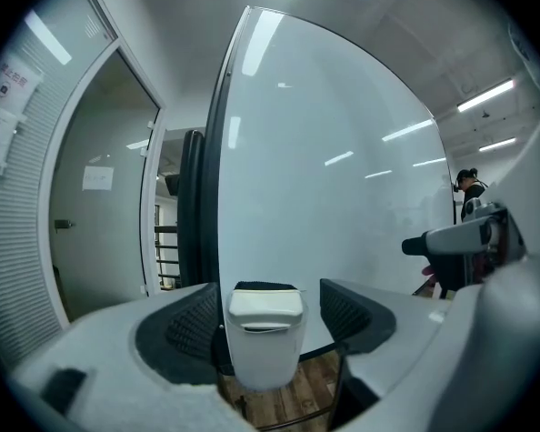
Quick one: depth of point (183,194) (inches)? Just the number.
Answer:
4.6
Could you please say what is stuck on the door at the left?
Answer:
A sheet of white paper
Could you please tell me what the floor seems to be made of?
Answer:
The floor seems to be made of wood or a wood-look material.
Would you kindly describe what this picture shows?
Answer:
A gripper with dark ridged pads has a pale rounded object between them in front of a large whiteboard, with a door on the left and a person in the background on the right.
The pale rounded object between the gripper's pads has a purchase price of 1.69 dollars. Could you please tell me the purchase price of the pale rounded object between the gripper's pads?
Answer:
1.69 dollars
